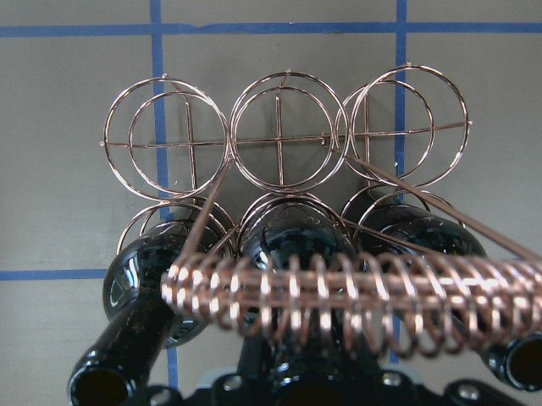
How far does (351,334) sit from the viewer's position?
13.0 cm

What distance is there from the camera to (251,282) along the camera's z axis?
0.08m

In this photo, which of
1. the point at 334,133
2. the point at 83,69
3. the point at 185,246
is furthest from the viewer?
the point at 83,69

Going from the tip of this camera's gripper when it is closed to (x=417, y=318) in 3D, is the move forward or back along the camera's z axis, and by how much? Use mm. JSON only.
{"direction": "back", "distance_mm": 74}

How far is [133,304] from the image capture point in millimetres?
190

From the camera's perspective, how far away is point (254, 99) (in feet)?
1.25

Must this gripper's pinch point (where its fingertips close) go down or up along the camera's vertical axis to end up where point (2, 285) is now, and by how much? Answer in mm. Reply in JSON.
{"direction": "down", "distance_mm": 28}

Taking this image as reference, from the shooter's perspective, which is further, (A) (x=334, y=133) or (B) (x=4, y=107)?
(B) (x=4, y=107)

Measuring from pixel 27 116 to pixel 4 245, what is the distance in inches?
5.25

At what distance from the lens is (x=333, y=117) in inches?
15.39

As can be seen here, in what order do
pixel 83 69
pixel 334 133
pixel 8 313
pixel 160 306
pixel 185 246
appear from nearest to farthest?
pixel 160 306 → pixel 185 246 → pixel 334 133 → pixel 83 69 → pixel 8 313

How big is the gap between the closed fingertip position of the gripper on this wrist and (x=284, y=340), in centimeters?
3.8

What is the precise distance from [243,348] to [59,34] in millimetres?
372

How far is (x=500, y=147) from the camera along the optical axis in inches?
15.77

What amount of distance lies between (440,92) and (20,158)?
0.42 m

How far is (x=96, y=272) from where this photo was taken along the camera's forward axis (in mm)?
402

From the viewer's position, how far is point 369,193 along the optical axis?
382 mm

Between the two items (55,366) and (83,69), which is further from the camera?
(55,366)

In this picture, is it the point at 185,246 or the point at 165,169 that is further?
the point at 165,169

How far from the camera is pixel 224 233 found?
311 millimetres

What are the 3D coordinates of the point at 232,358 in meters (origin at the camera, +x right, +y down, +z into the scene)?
(-0.047, 0.169, 0.418)

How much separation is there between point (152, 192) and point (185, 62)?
0.13 m

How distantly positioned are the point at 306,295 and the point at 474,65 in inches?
15.59

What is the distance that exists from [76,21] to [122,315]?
32.0 cm

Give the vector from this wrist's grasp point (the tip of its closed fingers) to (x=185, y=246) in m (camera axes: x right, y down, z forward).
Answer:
(-0.063, -0.033, 0.067)

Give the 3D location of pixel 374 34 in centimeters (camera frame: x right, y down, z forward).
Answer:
(9.6, -16.2, 38.2)

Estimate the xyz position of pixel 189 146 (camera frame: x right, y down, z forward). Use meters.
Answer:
(-0.086, -0.053, 0.388)
